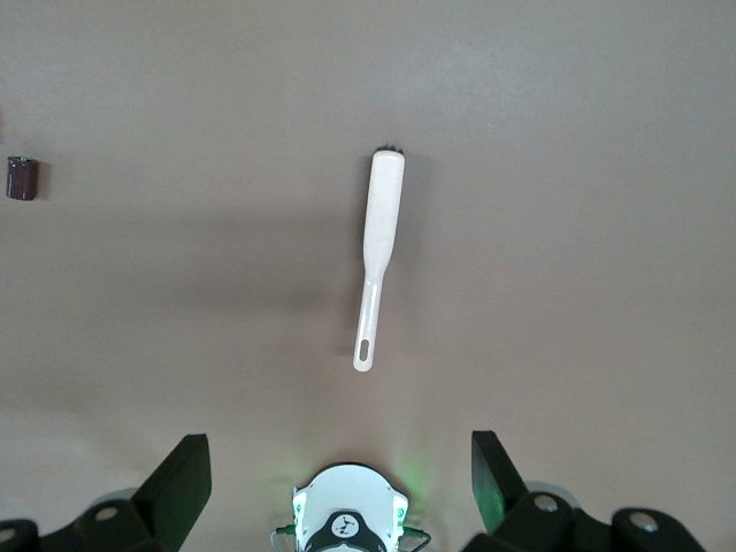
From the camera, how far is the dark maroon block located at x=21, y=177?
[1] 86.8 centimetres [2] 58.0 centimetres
[2] 58.0 centimetres
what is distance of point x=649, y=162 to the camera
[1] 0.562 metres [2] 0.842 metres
[1] 0.562 metres
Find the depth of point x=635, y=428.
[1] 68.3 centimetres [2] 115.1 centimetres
[1] 68.3 centimetres
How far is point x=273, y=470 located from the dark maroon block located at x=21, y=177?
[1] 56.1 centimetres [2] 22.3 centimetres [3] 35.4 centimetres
[1] 56.1 centimetres
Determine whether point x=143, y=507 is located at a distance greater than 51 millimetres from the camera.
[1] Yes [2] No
[1] Yes
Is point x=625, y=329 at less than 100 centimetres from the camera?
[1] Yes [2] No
[1] Yes
